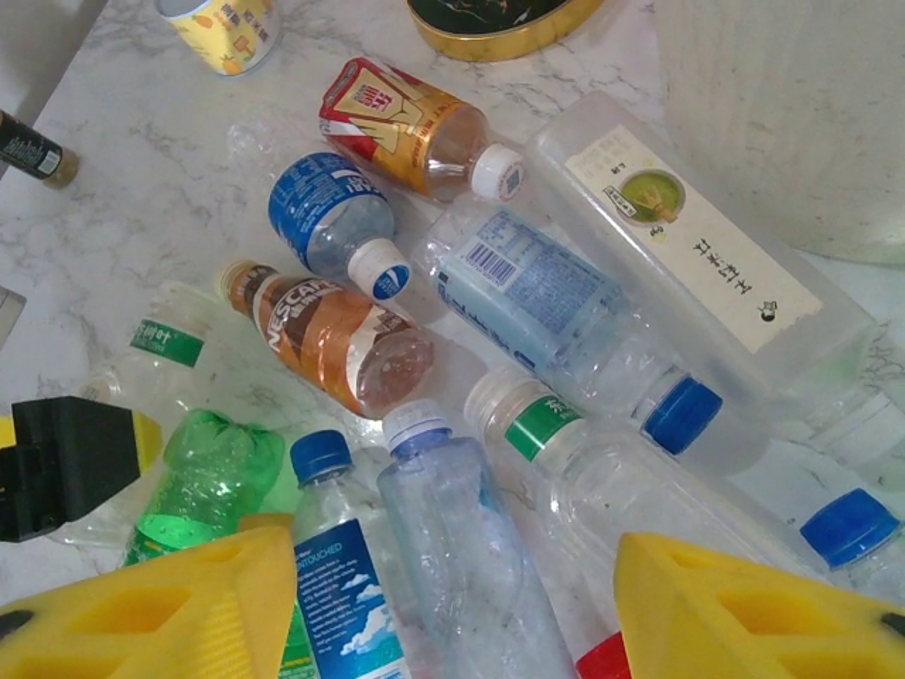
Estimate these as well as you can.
### Treating the image as a 2D array with row 0 at the bottom, is the blue-labelled bottle at (325, 212) in a higher-numbered row than the blue-capped bottle at (340, 566)?
yes

### Relative to the blue-labelled bottle at (325, 212), is a leftward gripper move in the camera view a move away from or toward it?
toward

### If you slide a card upward over the picture from the bottom, which of the blue-labelled bottle at (325, 212) or the blue-capped bottle at (340, 566) disappears sooner?
the blue-capped bottle

